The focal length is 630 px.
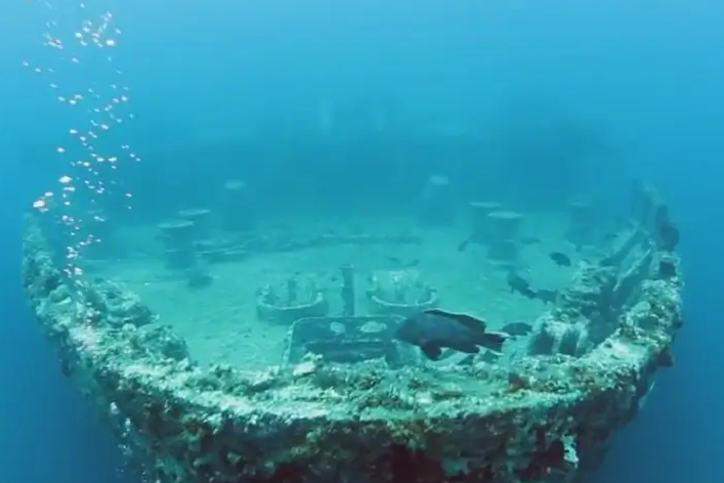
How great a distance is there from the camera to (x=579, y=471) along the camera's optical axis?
4.87 metres

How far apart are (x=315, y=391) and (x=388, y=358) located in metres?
3.41

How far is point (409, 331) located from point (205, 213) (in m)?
10.7

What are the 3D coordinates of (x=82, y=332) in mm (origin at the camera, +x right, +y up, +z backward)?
(-2688, -872, -6043)

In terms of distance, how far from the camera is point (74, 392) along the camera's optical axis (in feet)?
36.6

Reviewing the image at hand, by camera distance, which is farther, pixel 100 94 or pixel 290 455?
pixel 100 94

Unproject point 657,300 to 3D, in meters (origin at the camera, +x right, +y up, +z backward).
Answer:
(3.02, -0.60, -6.50)

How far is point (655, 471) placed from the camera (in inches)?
379

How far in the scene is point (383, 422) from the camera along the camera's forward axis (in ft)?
12.8

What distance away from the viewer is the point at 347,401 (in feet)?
13.3

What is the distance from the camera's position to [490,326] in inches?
386

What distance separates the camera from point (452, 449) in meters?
3.95

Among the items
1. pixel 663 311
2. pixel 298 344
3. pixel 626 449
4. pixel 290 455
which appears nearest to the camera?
pixel 290 455

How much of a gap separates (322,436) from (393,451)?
46cm

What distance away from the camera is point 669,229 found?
1033cm

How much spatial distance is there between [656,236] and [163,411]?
904 centimetres

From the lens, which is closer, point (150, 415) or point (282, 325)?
point (150, 415)

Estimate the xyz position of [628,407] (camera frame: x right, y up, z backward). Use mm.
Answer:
(2048, -1280, -4894)

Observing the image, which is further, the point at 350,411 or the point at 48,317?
the point at 48,317

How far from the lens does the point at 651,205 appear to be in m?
12.9

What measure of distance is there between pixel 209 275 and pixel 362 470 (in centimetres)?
947

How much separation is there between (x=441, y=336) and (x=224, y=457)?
5.49 feet

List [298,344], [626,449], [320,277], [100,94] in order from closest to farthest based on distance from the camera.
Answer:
1. [298,344]
2. [626,449]
3. [320,277]
4. [100,94]
